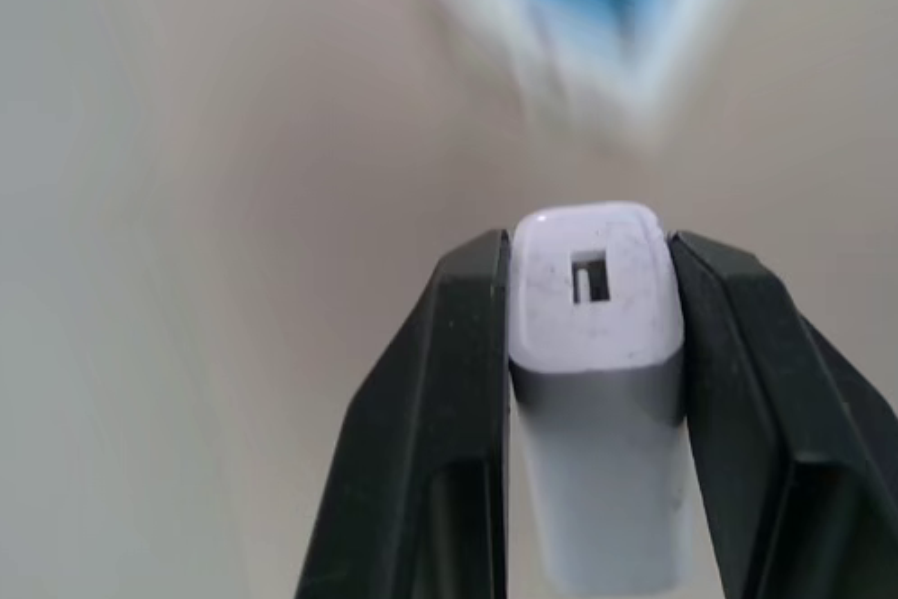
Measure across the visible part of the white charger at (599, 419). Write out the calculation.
Actual size ≈ 6.0 cm
Opposite edges: (590, 206), (607, 596)
Apparent size = sqrt((607 - 590)^2 + (596 - 206)^2) = 390 px
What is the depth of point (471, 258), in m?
0.093
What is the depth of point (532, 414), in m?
0.090
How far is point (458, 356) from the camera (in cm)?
7.3
